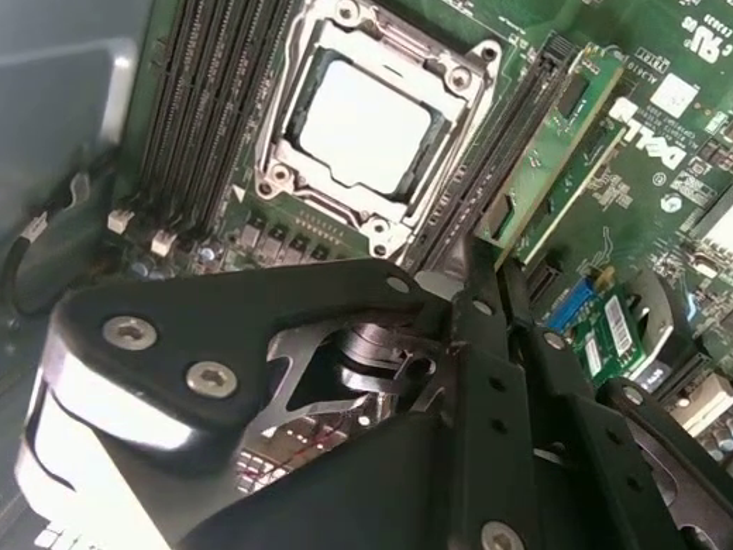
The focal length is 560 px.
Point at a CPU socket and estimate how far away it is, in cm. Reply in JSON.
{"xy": [379, 107], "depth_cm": 21.2}
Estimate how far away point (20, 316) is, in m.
0.228
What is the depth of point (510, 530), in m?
0.067
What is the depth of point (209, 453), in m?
0.070
